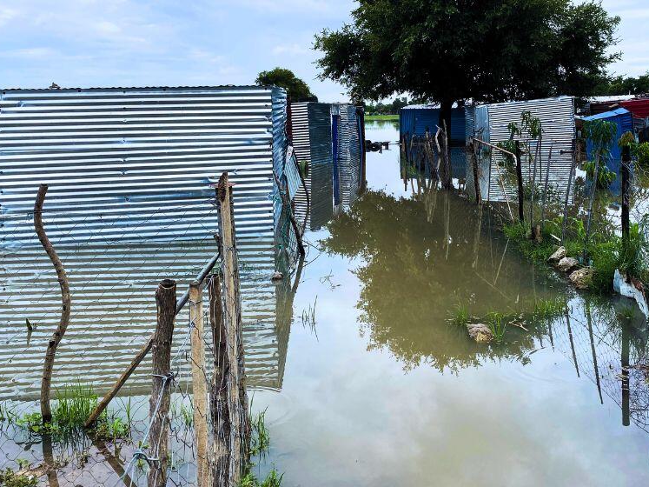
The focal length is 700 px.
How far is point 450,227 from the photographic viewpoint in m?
13.7

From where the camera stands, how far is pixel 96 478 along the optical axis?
182 inches

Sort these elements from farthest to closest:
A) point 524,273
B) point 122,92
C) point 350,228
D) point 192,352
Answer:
point 350,228 → point 122,92 → point 524,273 → point 192,352

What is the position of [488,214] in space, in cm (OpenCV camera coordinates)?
(343, -61, 1458)

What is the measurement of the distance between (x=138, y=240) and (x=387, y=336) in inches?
227

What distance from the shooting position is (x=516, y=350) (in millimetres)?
6861

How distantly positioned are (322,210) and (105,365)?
10754 millimetres

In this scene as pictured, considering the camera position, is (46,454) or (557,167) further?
(557,167)

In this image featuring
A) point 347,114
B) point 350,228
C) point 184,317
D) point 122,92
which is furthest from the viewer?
point 347,114

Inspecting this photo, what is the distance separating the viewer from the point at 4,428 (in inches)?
211

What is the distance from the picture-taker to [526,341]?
7100mm

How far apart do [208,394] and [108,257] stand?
751cm

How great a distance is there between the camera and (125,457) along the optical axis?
4869 mm

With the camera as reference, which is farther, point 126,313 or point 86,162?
point 86,162

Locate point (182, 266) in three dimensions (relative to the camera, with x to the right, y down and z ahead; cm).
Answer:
(-196, 32, 981)

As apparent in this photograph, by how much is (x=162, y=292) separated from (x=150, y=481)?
2.96 feet

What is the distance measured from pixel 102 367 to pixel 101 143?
6.13 m

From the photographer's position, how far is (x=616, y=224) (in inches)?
467

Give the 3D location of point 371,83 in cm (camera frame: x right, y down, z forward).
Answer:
(225, -766, 3362)

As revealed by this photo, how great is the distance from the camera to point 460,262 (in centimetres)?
1071

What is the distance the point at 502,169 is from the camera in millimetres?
21008

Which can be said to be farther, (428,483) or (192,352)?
(428,483)

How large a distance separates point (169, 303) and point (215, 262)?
3.29ft
